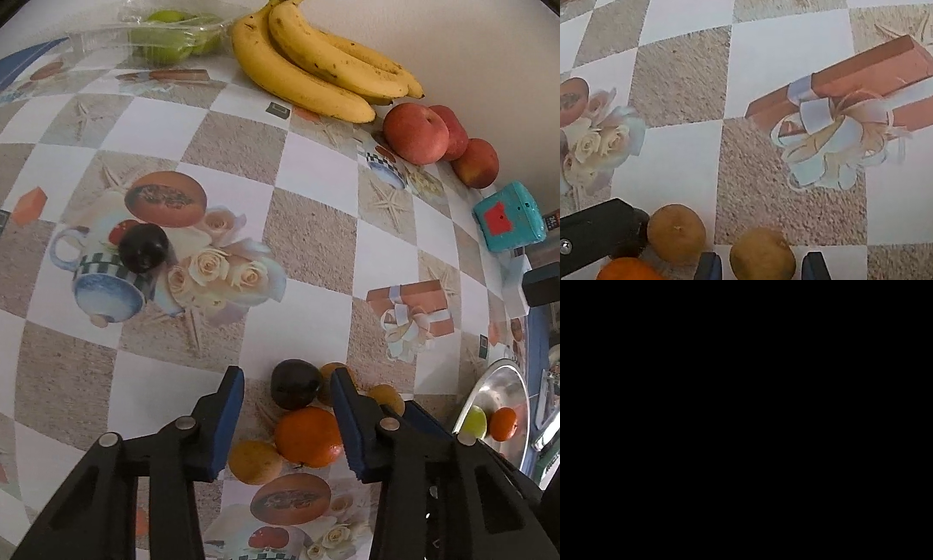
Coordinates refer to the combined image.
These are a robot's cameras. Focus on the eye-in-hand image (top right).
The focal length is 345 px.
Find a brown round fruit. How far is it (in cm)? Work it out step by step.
Pixel: (762, 260)
Endpoints: (736, 278), (788, 242)
Apparent span = √((788 - 736)² + (278 - 242)²) = 63 px
Physical span ≈ 2.4 cm
Depth = focal length · physical span / apparent span = 345 · 2.4 / 63 = 13.1 cm
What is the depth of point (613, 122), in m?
0.195
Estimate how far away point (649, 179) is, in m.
0.173
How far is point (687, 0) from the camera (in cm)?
20.7
